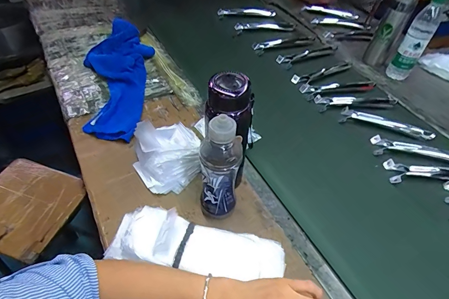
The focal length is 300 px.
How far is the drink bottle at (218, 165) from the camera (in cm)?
51.4
